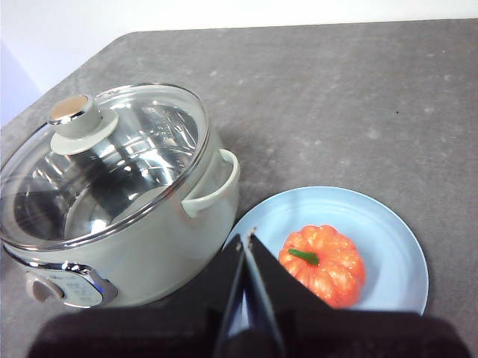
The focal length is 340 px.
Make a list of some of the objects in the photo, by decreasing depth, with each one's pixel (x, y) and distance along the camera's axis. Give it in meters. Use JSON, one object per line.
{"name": "white electric cooking pot", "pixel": [125, 194], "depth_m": 0.461}
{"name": "glass pot lid", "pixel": [99, 165], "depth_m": 0.434}
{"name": "light blue plate", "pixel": [396, 278], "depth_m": 0.326}
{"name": "orange pumpkin", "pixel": [328, 262], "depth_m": 0.295}

